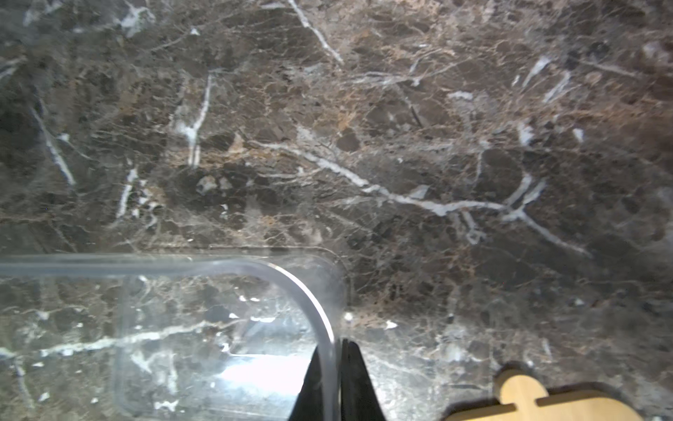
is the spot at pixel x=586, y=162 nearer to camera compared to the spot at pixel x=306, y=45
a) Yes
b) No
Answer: a
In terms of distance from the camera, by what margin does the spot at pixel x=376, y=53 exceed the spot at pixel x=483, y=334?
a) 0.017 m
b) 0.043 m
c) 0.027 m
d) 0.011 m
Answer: c
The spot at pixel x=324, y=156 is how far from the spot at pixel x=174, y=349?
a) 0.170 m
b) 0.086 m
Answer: a
